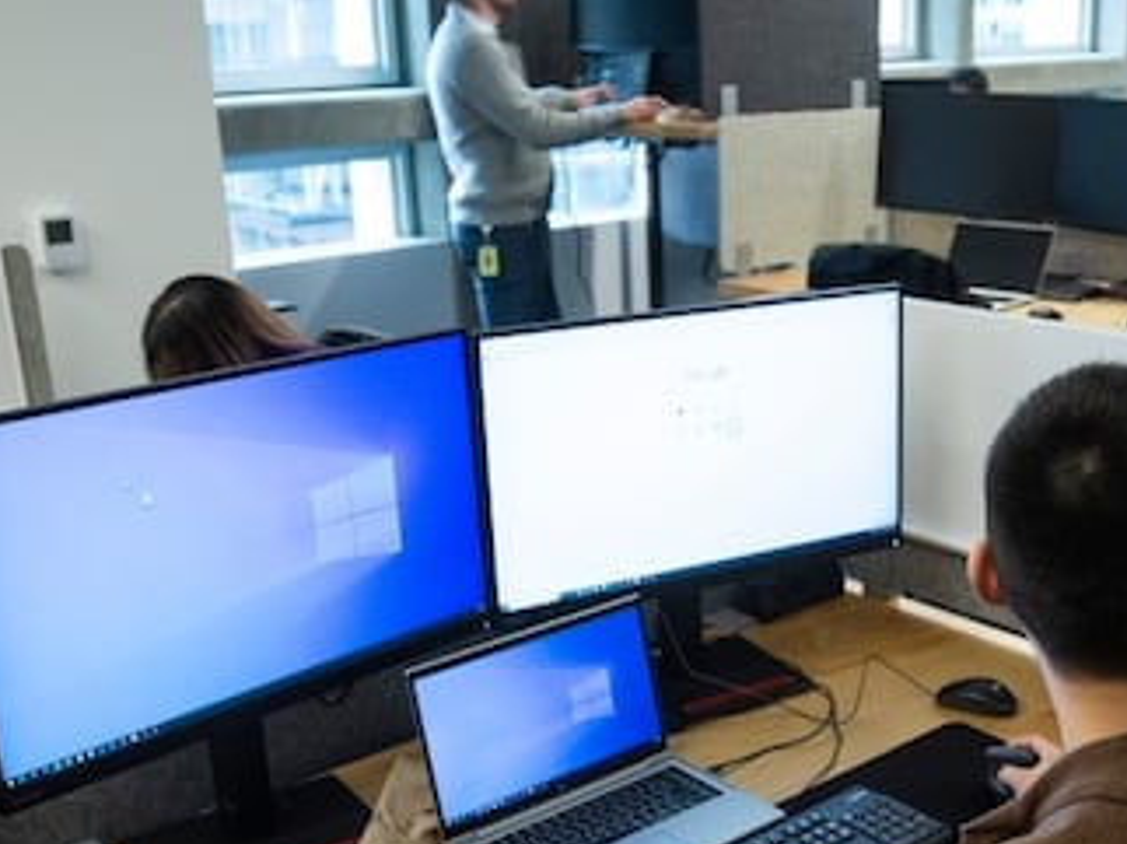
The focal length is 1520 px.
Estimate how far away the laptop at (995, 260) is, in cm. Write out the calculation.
Edge pixels: (947, 258), (1049, 258)
Actual size ≈ 26.1 cm
Size in pixels = 1049 - 947 = 102 px
Depth = focal length · actual size / size in pixels = 1520 · 26.1 / 102 = 388.9 cm
